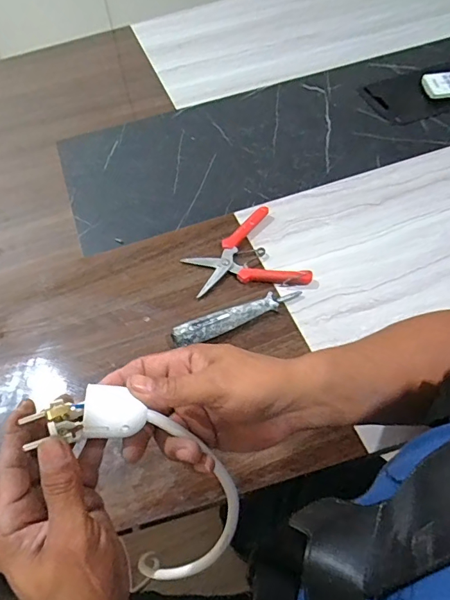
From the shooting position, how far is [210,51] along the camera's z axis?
3.137 feet

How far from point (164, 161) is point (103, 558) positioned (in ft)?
2.05

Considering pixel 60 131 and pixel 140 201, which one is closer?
pixel 140 201

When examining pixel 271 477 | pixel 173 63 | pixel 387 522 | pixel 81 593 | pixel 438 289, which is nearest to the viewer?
pixel 81 593

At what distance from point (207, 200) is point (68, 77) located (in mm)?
494

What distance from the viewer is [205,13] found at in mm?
1029

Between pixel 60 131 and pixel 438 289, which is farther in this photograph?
pixel 60 131

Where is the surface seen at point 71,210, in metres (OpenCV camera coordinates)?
(-0.241, -0.141, 0.693)

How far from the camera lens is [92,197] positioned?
70.9 centimetres

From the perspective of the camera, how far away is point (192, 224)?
660 mm

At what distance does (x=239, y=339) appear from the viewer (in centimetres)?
53.4

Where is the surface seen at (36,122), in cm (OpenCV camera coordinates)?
(-37.2, -34.9, 86.8)

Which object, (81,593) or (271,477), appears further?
(271,477)

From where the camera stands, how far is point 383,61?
876 millimetres

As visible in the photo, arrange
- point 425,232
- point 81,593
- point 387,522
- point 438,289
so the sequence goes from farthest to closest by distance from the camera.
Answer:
point 425,232 > point 438,289 > point 387,522 > point 81,593

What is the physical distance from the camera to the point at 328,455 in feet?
1.49

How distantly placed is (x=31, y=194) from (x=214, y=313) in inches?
15.90

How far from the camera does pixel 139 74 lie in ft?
3.08

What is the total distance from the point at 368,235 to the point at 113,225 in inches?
14.64

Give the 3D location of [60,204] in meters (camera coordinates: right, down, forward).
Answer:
(-0.262, -0.152, 0.699)

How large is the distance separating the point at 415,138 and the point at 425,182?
94mm

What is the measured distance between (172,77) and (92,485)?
0.85 meters

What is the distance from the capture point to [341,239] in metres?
0.62
